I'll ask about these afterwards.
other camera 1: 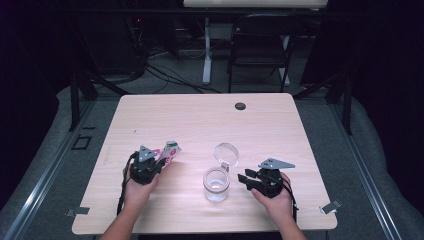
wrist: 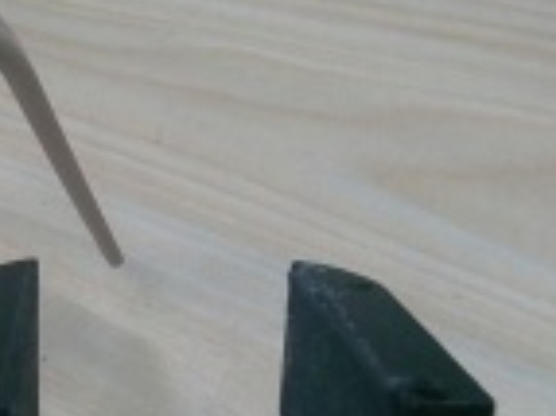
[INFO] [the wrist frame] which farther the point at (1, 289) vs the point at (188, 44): the point at (188, 44)
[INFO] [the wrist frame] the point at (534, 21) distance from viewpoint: 9.4 inches
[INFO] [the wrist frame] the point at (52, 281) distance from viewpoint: 7.6 inches
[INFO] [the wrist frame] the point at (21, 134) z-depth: 9.0 inches
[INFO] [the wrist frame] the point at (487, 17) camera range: 9.5 inches
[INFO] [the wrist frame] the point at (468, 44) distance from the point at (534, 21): 0.7 inches
